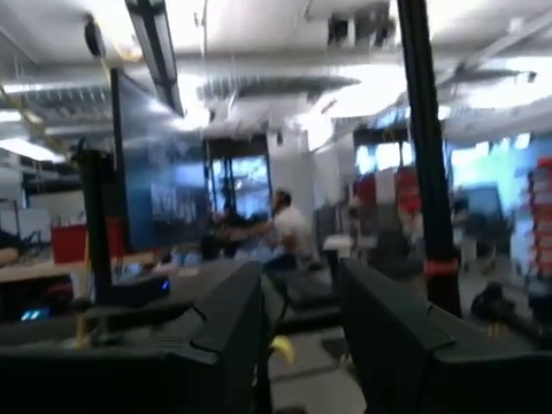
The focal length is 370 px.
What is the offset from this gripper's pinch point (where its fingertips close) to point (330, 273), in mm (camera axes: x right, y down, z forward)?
(161, 185, 1049)

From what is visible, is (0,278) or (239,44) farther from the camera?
(239,44)

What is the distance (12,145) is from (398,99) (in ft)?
16.392

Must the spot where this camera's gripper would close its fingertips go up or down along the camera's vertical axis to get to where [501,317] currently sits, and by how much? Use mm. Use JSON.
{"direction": "down", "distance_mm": 233}

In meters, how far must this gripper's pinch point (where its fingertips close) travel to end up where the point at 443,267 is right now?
0.549

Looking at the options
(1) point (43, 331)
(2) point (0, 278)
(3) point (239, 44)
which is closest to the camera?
(2) point (0, 278)

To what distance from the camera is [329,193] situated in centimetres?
508.3

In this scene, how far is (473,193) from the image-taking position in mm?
4759

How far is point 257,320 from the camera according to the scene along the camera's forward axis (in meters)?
0.092

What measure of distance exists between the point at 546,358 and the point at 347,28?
172.64 inches

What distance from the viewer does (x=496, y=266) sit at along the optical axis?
14.479 feet

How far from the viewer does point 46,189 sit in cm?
468.5

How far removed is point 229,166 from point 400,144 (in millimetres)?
2346

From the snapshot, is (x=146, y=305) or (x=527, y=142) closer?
(x=146, y=305)

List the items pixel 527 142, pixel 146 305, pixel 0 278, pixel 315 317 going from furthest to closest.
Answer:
pixel 527 142 → pixel 0 278 → pixel 315 317 → pixel 146 305

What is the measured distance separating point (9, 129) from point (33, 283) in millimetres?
2708

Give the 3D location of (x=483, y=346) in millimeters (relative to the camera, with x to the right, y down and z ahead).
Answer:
(33, 22, 59)

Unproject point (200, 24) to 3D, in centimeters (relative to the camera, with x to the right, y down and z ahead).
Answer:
(-69.3, -167.3, 341.1)

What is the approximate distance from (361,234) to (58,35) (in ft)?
11.630

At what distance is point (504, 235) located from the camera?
4.421 meters

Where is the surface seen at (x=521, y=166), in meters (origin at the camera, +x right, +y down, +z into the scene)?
(2.839, -0.472, 4.326)

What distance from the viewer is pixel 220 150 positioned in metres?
5.203

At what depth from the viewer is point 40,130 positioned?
14.637 feet

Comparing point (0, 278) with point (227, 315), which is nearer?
point (227, 315)

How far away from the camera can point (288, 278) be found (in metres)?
1.203

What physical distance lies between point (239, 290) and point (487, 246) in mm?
5218

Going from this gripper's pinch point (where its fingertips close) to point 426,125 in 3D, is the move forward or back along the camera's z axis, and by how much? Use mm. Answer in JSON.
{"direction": "forward", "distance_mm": 505}
